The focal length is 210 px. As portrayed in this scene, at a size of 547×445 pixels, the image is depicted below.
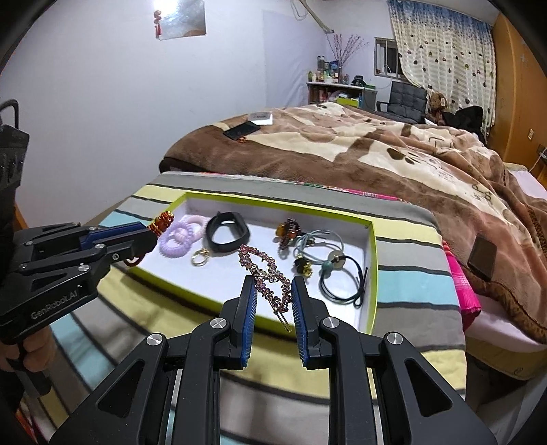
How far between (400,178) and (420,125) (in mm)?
898

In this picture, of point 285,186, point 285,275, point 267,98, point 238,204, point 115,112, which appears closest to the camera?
point 285,275

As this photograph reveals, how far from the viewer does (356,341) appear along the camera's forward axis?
0.216 feet

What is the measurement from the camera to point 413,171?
54.7cm

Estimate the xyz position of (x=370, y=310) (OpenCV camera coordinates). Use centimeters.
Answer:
(8.5, 7.0, 16.0)

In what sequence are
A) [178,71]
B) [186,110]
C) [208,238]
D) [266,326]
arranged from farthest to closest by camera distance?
1. [186,110]
2. [178,71]
3. [208,238]
4. [266,326]

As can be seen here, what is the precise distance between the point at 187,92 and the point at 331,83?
1.666 m

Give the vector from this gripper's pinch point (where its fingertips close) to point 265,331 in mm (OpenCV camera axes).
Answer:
(-7, 55, 46)

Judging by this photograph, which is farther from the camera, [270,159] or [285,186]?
[270,159]

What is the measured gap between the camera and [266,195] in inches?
13.66

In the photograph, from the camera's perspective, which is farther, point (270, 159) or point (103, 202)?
point (103, 202)

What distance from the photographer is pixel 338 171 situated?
0.545 meters

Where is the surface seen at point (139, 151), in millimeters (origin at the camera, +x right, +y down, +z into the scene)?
(-935, -558, 1201)

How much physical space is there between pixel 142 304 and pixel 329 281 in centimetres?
21.0

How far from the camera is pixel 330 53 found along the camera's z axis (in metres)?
1.912

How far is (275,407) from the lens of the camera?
122 millimetres

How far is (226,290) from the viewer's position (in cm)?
21.2

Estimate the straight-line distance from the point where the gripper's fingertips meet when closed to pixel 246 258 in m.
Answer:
0.026

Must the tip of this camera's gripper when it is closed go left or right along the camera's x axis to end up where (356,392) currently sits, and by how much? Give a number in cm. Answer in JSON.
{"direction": "right", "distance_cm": 2.3}

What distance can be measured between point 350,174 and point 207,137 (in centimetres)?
56.8

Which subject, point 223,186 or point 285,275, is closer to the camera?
point 285,275

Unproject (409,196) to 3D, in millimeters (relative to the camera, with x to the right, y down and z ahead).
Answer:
(356, -86, 457)

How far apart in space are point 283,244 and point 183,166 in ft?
2.240

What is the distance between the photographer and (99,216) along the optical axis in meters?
1.142

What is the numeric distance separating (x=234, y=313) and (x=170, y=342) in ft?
0.105

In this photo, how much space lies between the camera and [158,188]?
15.80 inches

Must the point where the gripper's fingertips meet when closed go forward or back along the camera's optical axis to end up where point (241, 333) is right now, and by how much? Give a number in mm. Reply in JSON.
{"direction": "back", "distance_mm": 55}
